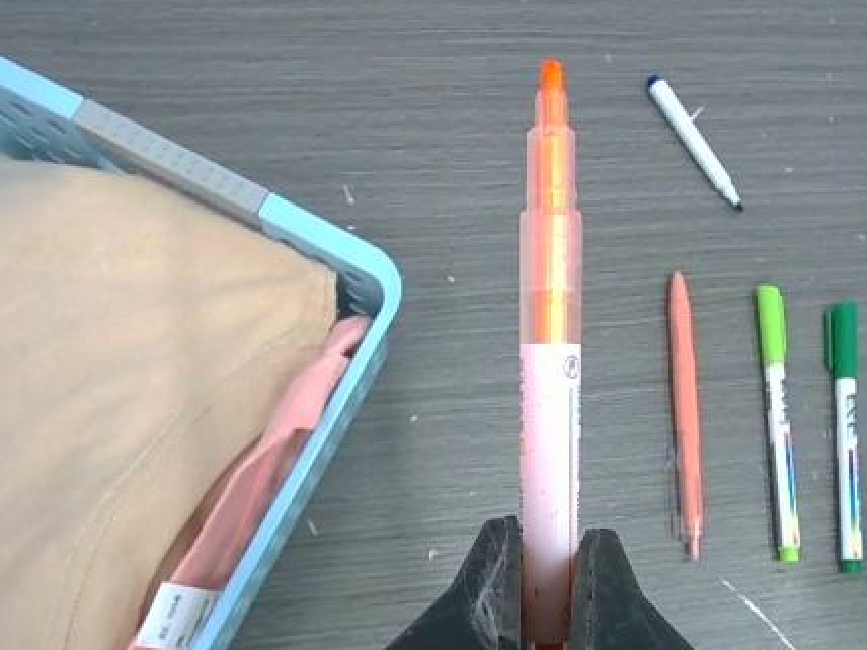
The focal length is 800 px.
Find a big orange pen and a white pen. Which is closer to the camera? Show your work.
Big orange pen: pixel (554, 219), depth ≈ 12.3 cm
White pen: pixel (657, 86), depth ≈ 42.3 cm
Compare the depths: 12.3 < 42.3
Closer to the camera: big orange pen
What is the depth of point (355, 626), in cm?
36.3
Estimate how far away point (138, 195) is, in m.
0.313
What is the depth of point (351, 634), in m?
0.362
